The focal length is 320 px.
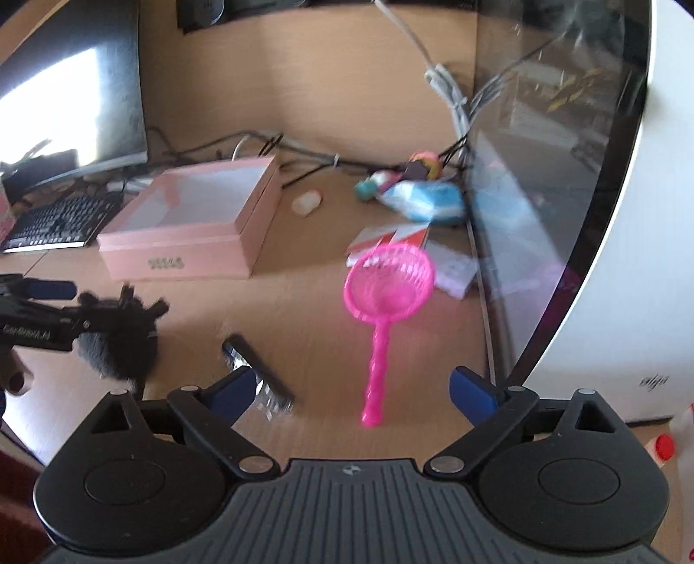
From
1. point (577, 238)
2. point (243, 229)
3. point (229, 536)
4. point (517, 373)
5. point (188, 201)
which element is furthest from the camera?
point (188, 201)

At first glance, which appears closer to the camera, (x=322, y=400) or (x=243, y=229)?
(x=322, y=400)

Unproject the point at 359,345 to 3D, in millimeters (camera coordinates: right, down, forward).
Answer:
(5, 41, 268)

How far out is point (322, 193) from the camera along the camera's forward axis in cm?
46.9

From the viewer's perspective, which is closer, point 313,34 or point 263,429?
point 263,429

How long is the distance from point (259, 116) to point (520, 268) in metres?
0.50

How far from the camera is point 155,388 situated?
0.763 feet

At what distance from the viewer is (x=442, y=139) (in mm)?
455

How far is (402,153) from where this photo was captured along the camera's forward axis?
486mm

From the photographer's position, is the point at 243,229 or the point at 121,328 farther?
the point at 243,229

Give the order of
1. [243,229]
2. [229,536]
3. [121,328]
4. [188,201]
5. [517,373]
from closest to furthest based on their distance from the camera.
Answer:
[229,536]
[517,373]
[121,328]
[243,229]
[188,201]

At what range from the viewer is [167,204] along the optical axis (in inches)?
17.84

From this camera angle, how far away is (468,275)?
0.30 metres

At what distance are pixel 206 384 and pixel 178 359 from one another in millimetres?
44

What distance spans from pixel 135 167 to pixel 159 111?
133 mm

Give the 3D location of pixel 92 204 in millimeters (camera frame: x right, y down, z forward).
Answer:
(-487, -171, 439)

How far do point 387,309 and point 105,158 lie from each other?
1.921ft

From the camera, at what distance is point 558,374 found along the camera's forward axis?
134 millimetres

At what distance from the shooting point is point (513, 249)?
20.6 centimetres

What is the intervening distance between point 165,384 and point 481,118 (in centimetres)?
44.7

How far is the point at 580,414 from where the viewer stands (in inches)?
2.62

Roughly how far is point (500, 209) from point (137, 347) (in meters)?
0.32

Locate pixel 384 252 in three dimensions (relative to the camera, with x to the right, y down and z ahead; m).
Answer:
(0.028, -0.040, 0.295)
